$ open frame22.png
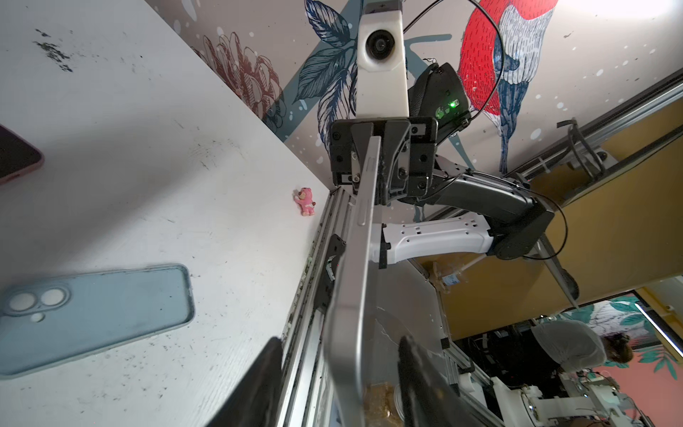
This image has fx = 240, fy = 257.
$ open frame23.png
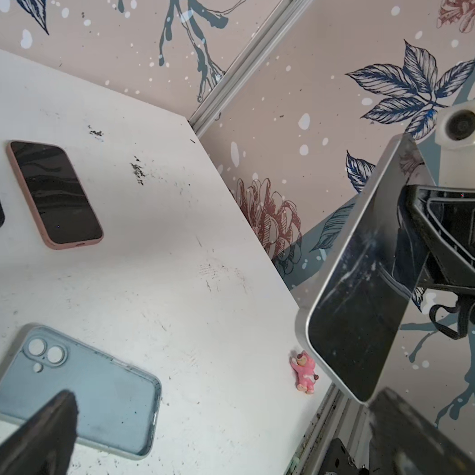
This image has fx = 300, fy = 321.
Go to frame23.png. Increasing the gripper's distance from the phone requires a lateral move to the right.
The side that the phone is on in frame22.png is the left.
